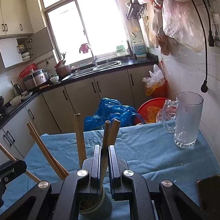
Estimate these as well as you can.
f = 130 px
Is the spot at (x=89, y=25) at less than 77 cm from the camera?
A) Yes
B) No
B)
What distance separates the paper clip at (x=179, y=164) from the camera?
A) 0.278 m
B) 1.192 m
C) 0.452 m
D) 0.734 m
A)
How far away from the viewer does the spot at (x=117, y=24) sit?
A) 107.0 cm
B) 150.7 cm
B)
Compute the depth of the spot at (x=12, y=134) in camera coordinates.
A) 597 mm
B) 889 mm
B)
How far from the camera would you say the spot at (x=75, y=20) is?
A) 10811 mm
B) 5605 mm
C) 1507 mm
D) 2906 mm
C)
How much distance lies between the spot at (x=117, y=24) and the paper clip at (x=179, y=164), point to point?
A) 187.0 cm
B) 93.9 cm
A)
